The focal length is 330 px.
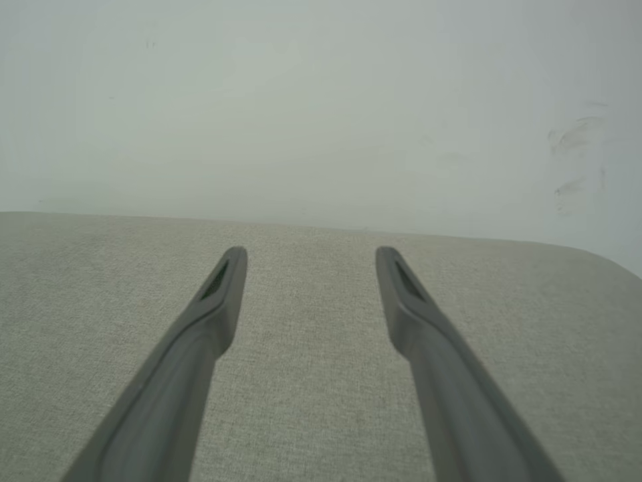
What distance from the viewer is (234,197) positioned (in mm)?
659

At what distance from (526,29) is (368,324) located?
517 mm

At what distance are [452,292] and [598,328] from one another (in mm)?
128

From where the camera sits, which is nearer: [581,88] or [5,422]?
[5,422]

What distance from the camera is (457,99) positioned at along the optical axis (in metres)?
0.538

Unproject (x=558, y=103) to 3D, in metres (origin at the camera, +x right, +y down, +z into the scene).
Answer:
(0.385, -0.223, 0.527)

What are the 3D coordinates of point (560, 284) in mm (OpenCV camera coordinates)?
(258, 47, 356)

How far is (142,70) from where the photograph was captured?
56.2 centimetres

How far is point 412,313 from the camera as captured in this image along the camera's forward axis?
0.079 m

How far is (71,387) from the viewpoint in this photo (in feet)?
0.716

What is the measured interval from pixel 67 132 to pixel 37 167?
0.439ft

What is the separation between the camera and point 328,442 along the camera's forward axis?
19.6cm

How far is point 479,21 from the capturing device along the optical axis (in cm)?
48.7

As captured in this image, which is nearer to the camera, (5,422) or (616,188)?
(5,422)

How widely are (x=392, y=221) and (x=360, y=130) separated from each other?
18.7 cm

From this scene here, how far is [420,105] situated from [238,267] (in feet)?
1.776

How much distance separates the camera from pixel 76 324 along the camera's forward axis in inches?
10.57

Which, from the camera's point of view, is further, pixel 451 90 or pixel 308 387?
pixel 451 90

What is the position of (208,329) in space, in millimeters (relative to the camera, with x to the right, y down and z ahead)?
(-28, 22, 80)

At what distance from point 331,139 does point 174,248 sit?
0.338 m

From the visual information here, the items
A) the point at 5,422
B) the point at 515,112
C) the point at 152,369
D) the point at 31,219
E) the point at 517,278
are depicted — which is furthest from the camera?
the point at 515,112

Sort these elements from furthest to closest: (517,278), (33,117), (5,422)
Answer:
1. (33,117)
2. (517,278)
3. (5,422)

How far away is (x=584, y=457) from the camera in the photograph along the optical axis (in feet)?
0.635
